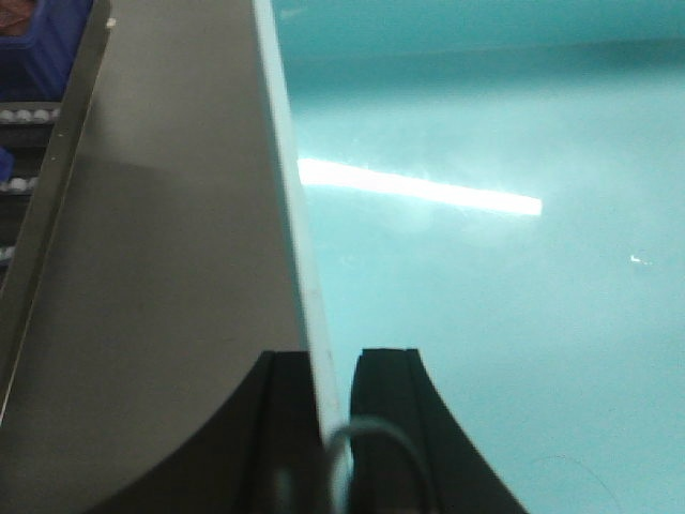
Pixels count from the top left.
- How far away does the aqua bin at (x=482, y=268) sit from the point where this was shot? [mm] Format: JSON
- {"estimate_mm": 216}
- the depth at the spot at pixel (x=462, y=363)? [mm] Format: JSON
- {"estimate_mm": 196}
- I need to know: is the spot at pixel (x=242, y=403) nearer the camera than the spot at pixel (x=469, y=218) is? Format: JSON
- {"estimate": true}
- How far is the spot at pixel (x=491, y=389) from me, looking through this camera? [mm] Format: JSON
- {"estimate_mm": 193}
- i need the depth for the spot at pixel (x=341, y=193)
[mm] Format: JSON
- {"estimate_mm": 232}
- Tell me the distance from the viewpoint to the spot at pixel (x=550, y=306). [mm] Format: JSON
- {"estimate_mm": 212}
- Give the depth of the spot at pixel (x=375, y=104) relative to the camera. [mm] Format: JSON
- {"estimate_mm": 290}
